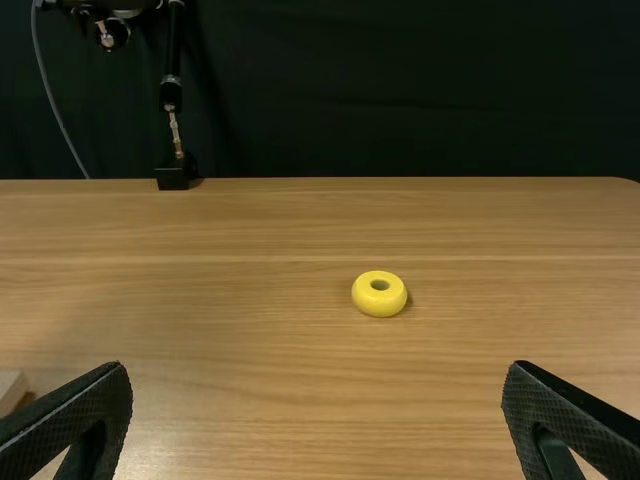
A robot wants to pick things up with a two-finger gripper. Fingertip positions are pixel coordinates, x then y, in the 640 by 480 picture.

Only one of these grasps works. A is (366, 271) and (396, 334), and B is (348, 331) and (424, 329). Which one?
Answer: A

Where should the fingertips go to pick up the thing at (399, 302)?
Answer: [[340, 295], [418, 304]]

